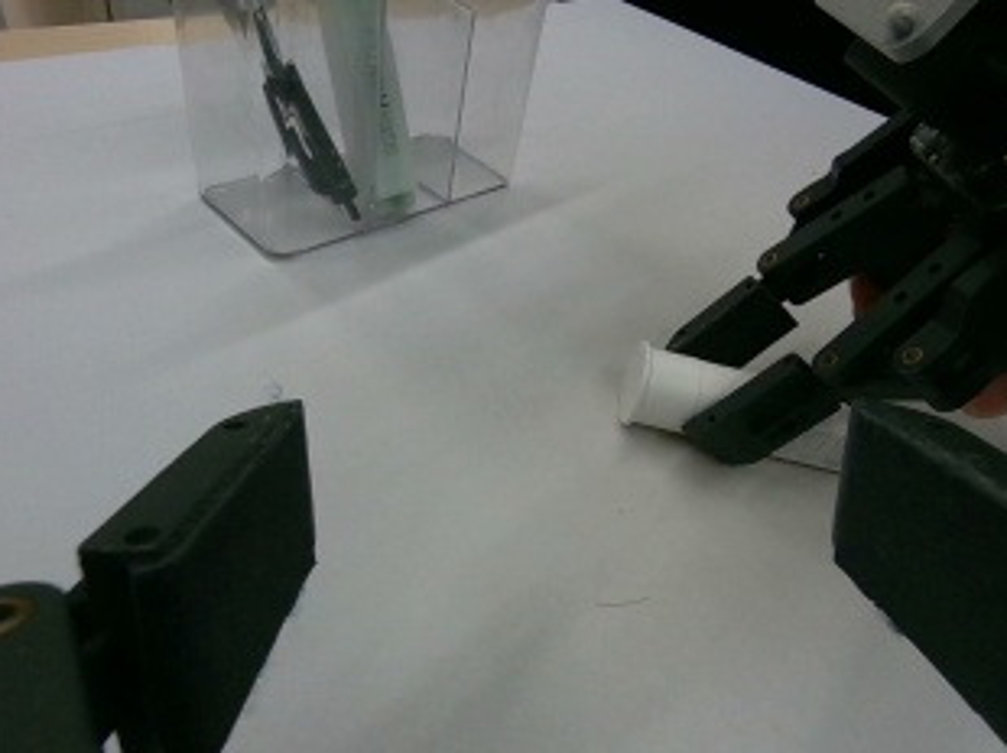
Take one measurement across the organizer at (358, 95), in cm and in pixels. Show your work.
Physical size ≈ 13.3 cm
Opposite edges: (190, 128), (521, 128)
Size in the image = 521 − 190 = 331 px
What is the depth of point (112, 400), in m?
0.197
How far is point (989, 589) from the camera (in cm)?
7.4
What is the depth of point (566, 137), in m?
0.387
